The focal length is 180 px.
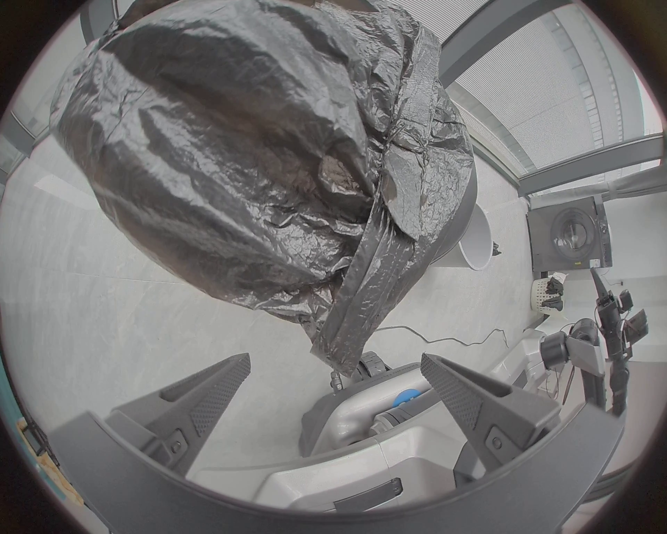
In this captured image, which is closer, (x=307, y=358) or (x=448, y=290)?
(x=307, y=358)

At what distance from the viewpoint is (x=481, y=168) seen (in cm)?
87.1

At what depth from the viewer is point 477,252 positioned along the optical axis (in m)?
0.469

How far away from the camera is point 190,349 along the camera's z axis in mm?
412

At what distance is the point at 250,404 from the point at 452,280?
3.043ft

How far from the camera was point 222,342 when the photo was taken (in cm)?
44.4

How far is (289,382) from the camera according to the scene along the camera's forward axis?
505mm

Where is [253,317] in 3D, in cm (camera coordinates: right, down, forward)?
(-22.8, 14.3, 47.5)

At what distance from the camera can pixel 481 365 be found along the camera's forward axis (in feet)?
2.496

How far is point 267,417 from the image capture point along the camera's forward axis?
1.551ft

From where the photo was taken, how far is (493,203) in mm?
878

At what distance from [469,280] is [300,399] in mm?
913

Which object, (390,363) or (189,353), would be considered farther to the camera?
(390,363)

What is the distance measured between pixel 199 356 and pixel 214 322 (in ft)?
0.405

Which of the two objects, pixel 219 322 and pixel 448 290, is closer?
pixel 219 322

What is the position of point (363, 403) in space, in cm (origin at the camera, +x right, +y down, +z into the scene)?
(6.3, 28.8, 32.3)

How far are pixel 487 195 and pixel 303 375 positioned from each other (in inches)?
53.38

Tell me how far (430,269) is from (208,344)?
2.695 feet

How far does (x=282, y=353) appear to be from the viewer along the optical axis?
1.633 feet

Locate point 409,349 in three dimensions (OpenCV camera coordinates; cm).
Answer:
(28.1, 31.0, 61.1)

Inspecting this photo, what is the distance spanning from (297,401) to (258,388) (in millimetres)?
138
